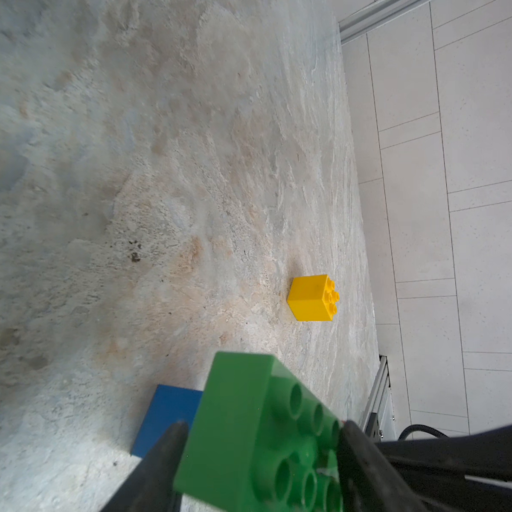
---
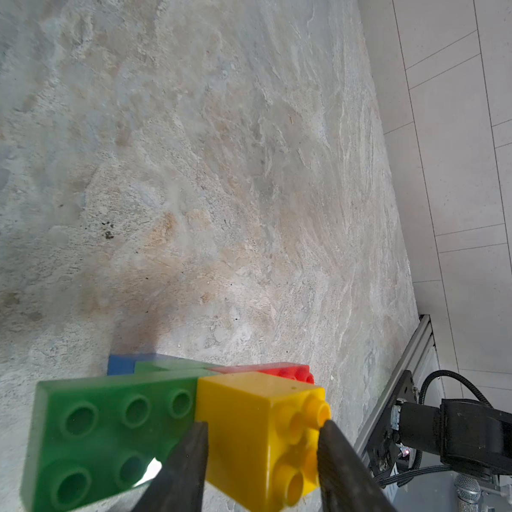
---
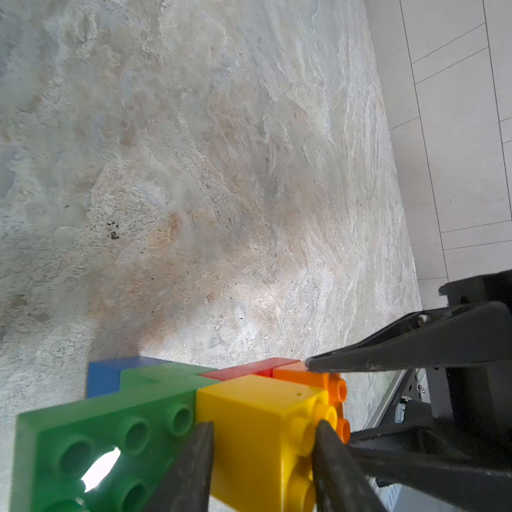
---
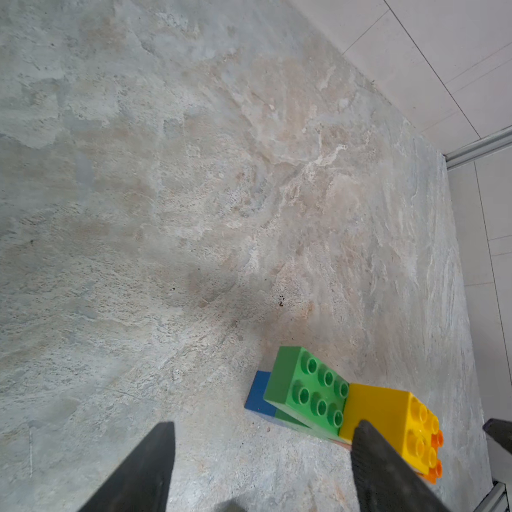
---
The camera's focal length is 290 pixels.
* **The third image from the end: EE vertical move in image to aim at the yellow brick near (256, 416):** up
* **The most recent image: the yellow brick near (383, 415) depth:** 161mm
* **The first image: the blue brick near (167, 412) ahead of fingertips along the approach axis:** 30mm
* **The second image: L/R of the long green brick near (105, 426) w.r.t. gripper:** left
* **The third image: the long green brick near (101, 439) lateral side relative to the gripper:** left
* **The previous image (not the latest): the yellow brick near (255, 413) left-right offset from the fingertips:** 2mm to the left
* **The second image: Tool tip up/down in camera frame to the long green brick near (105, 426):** up
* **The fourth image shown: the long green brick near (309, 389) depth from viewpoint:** 161mm
